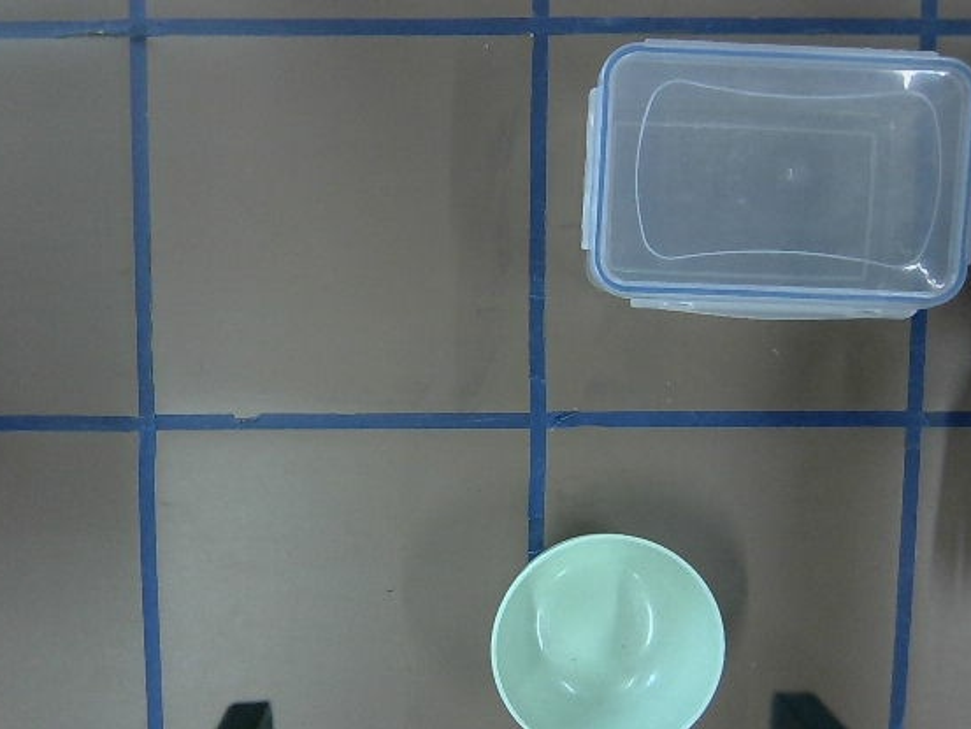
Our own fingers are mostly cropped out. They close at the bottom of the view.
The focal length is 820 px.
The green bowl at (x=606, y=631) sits five hundred twenty-three millimetres from the camera.
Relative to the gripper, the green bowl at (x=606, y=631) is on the right.
